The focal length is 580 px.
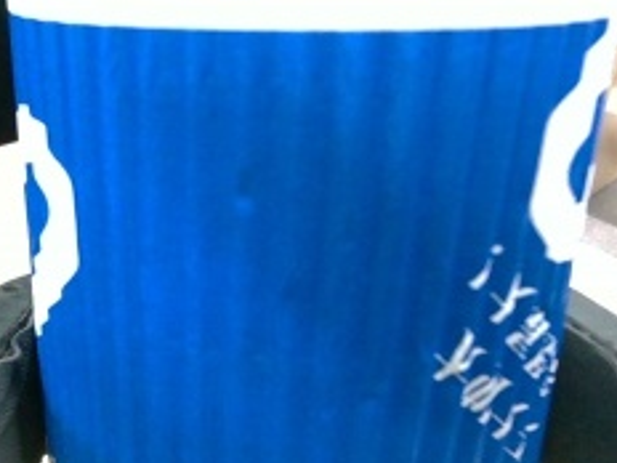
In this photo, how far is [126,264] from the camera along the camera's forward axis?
0.176 ft

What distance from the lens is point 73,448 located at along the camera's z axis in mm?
64

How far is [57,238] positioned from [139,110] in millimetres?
18

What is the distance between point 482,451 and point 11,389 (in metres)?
0.056

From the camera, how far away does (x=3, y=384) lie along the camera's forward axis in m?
0.065

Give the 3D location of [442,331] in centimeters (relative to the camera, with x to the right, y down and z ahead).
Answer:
(1.2, 1.0, 5.7)

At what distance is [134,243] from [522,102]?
3.7 cm

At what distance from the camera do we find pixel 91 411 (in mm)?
61

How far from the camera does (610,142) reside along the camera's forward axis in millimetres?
1711

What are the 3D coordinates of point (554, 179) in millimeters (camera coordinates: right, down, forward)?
(23, -5, 59)

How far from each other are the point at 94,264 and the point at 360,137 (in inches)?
1.12

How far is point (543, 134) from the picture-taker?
0.184 ft

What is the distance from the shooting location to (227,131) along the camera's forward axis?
0.158ft

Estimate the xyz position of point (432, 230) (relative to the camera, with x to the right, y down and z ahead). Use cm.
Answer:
(1.1, 0.0, 5.3)

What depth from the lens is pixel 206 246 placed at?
5.1cm

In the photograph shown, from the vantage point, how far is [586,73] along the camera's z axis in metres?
0.058

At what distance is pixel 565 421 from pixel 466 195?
4.5 cm

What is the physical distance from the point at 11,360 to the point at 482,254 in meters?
0.055
